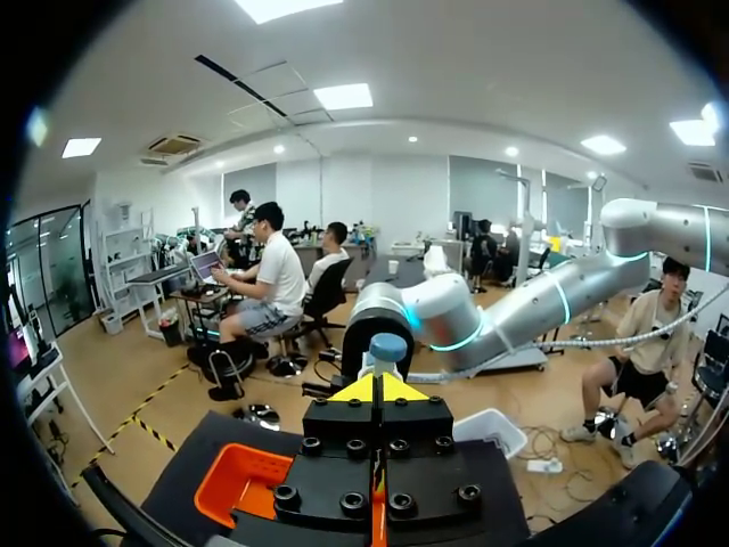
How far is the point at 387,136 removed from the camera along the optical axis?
3.394m

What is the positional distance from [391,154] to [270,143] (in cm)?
239.5

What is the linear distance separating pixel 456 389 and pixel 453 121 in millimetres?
3317

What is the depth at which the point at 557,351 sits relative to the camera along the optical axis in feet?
6.142

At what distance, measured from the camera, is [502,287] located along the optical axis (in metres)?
4.043

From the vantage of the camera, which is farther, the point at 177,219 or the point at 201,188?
the point at 201,188

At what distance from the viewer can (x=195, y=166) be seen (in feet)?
11.185

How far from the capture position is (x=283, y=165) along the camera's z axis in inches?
180.62

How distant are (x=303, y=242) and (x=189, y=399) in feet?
9.667

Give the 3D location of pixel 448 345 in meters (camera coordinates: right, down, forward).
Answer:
(0.115, 0.097, 0.363)

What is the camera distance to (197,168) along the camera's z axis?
353.6cm

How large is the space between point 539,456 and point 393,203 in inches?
183.38

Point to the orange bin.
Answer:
(232, 483)

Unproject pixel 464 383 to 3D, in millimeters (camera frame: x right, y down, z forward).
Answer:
(680, 757, 1658)

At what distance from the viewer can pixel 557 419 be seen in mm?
1107

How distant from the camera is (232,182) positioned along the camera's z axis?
473.3 cm

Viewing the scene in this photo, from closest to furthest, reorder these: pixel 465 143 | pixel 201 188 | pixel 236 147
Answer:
pixel 236 147 → pixel 465 143 → pixel 201 188

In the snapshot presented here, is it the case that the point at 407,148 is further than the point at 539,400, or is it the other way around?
the point at 407,148
